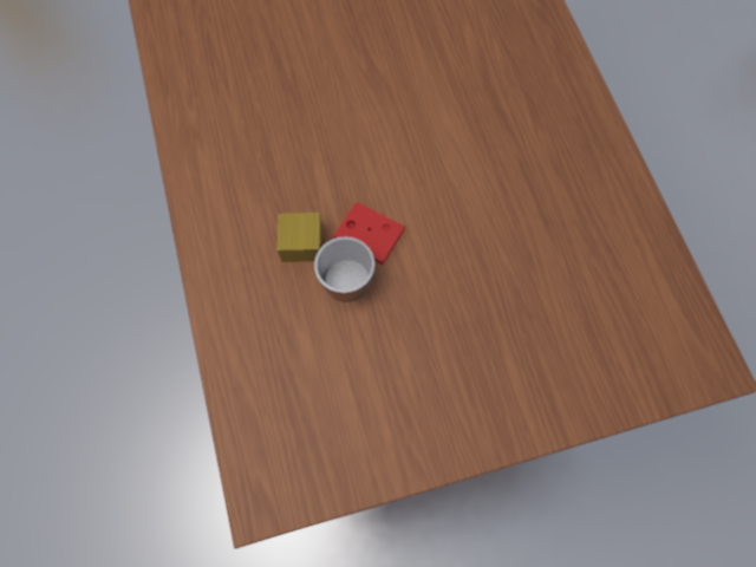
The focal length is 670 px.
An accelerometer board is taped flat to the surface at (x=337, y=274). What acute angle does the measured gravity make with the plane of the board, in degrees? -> 90
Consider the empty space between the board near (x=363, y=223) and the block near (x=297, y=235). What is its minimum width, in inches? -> 0.8
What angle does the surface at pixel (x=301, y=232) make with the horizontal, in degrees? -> 0
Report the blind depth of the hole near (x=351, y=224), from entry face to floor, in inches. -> 0.5
